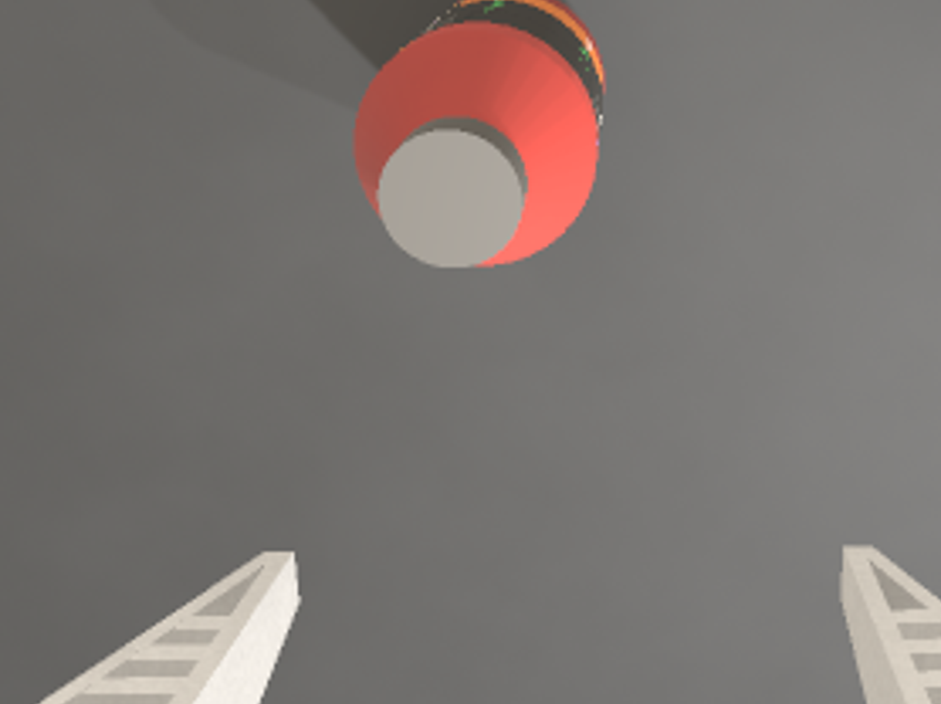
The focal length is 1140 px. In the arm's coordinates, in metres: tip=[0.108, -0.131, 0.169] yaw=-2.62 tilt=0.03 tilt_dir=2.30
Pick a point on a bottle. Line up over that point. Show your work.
Bottle: pixel (482, 130)
Going straight down, the gripper lands at: (602, 163)
Gap right in the image ≈ -0.021 m
Gap up in the image ≈ 0.041 m
Image right, in the arm's axes = (cos(yaw), sin(yaw)) = (cos(-2.62), sin(-2.62)) = (-0.867, -0.498)
Image up, in the arm's axes = (-sin(yaw), cos(yaw)) = (0.498, -0.867)
Move = gap right × image right + gap up × image up = -0.021 × (-0.867, -0.498) + 0.041 × (0.498, -0.867) = (0.039, -0.025) m
Goal = tip + move = (0.108, -0.131) + (0.039, -0.025) = (0.147, -0.156) m
Length of the move = √(0.039² + (-0.025)²) = 0.046 m
Lined up before moving (within 0.02 m)? 0.046 ≥ 0.02, so no
